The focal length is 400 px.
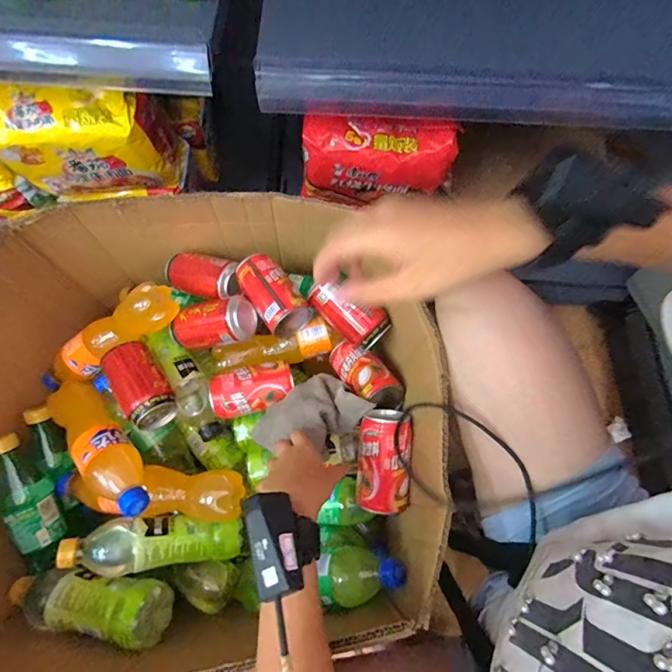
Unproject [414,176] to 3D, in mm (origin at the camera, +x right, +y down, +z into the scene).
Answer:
(104, -212, 534)

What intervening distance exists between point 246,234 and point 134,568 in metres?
0.465

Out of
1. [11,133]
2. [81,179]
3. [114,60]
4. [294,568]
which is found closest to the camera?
[294,568]

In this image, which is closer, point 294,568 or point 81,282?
point 294,568

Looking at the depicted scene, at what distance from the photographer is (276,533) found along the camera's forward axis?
0.298 meters

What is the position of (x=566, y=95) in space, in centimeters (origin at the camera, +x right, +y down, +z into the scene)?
(25.3, -26.4, 44.1)

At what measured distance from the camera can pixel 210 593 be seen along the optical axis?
522mm

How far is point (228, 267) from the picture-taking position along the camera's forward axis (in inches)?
23.13

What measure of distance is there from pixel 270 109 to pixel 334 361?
0.330 m

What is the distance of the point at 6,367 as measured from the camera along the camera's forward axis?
1.772ft

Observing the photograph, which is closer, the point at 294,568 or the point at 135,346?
the point at 294,568

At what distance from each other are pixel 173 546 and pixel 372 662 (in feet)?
0.865

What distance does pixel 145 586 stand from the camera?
446 millimetres

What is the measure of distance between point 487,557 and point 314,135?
1.889 ft

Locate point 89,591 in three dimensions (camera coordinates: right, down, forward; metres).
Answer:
(-0.275, 0.285, 0.448)

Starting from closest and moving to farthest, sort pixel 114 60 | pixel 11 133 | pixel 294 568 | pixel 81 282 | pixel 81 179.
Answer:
pixel 294 568 → pixel 114 60 → pixel 11 133 → pixel 81 179 → pixel 81 282

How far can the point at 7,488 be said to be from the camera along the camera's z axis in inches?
19.67

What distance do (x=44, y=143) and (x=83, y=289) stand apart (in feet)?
0.741

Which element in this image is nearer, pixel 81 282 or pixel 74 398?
pixel 74 398

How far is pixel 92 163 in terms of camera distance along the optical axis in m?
0.552

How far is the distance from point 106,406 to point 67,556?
7.32 inches

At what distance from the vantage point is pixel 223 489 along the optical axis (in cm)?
50.5

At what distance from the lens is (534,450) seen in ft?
1.362
